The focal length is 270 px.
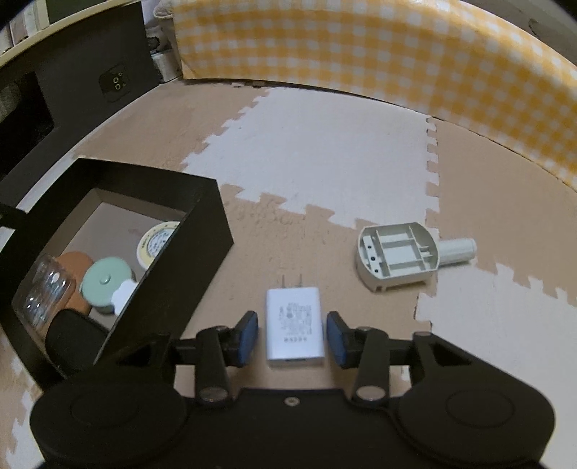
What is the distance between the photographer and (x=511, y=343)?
16.0 centimetres

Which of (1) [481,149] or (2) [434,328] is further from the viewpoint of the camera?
(1) [481,149]

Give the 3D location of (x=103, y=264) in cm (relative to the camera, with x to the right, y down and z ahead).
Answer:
(-16.5, 1.2, 19.0)

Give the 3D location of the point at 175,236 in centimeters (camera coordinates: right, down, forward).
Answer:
(-6.8, -0.8, 14.4)

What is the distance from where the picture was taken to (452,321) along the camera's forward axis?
0.583 ft

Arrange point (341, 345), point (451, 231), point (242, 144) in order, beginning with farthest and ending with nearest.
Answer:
1. point (242, 144)
2. point (451, 231)
3. point (341, 345)

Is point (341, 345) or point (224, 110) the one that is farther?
point (224, 110)

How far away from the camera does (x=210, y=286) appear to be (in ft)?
0.660

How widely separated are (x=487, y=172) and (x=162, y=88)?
0.670 m

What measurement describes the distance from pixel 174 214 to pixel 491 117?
47.9cm

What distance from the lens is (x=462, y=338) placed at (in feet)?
0.552

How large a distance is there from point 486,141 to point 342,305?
1.311 feet

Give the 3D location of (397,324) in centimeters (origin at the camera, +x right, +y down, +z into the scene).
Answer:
(7.5, 5.3, 18.0)

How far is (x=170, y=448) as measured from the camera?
3.7 cm

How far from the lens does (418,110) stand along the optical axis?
14.89 inches

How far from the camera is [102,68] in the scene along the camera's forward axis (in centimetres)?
34.6

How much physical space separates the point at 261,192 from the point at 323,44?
0.296 meters

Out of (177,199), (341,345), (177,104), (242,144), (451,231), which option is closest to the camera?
(341,345)

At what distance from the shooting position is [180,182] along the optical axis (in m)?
0.185

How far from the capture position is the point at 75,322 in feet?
0.476

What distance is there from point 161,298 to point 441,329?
194mm

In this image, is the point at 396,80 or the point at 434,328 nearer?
the point at 434,328

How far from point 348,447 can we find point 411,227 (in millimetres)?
195
